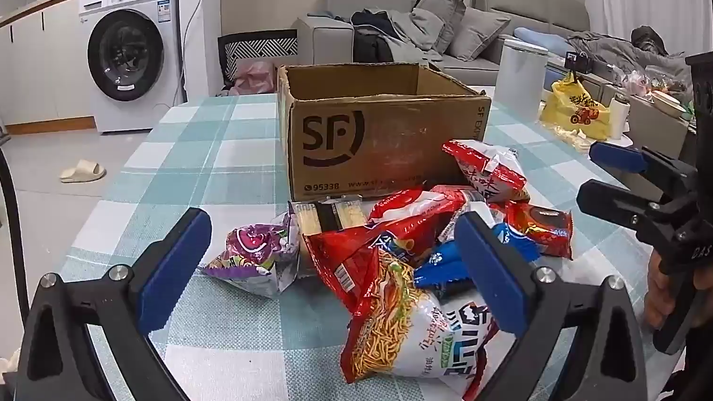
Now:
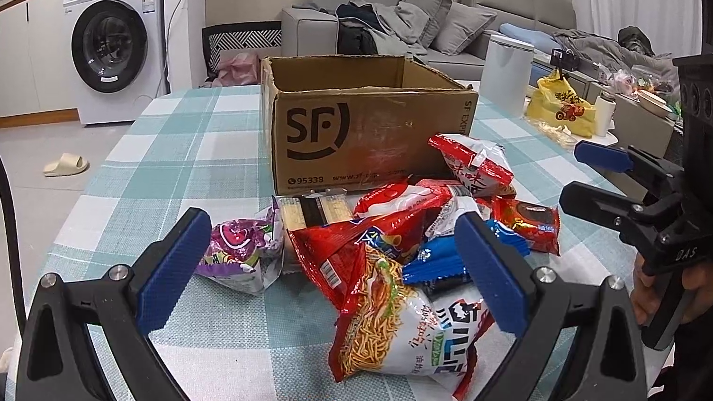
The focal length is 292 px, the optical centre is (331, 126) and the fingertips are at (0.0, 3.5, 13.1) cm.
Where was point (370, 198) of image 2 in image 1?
[385, 204]
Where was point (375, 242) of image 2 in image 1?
[388, 246]
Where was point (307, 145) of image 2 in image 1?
[322, 152]
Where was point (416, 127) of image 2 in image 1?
[430, 133]
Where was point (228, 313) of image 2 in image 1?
[243, 315]
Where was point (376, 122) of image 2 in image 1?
[391, 129]
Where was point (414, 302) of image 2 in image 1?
[425, 305]
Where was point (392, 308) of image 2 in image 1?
[403, 310]
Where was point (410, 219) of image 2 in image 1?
[422, 223]
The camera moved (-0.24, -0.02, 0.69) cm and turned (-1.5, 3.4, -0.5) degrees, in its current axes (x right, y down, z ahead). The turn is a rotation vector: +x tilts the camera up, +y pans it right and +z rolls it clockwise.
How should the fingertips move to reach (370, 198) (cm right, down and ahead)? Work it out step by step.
Match in image 1: (385, 204)
Lens distortion: small
With the camera's turn undone = (385, 204) rotated by (1.5, -3.4, 0.5) degrees = (366, 196)
Disparity in x = 366 − 370 = -4 px, too small to triangulate
Depth ≈ 33.8 cm
Right of the camera ≈ 4.6 cm
Down from the camera ≈ 8.6 cm
Offset = (right, down, depth) − fingertips = (4.6, 8.6, 33.8) − (0.0, 3.5, 13.1) = (4.6, 5.1, 20.7) cm
If I closed now, would that point be between the fingertips? no
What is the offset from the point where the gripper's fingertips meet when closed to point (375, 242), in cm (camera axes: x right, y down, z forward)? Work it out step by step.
Match in image 1: (388, 246)
Lens distortion: small
With the camera's turn undone = (388, 246) rotated by (1.5, -3.4, 0.5) degrees = (369, 236)
Disparity in x = 369 − 375 = -6 px, too small to triangulate
Depth ≈ 21.5 cm
Right of the camera ≈ 3.5 cm
Down from the camera ≈ 9.1 cm
Offset = (right, down, depth) − fingertips = (3.5, 9.1, 21.5) − (0.0, 3.5, 13.1) = (3.5, 5.6, 8.4) cm
If I closed now, would that point be between the fingertips? no
